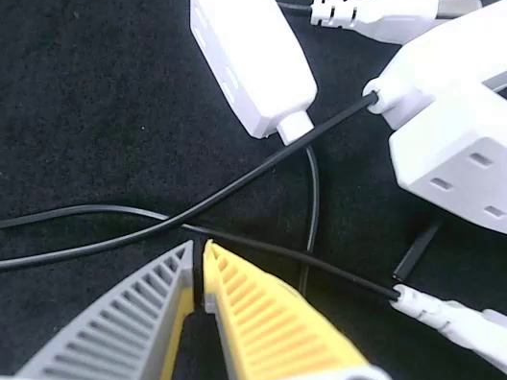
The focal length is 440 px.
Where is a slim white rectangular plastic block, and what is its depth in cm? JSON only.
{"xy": [246, 39], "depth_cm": 12.6}
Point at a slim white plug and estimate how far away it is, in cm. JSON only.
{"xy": [504, 342], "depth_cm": 12.1}
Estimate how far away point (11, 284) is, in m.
0.138
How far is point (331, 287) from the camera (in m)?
0.141
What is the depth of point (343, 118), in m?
0.129
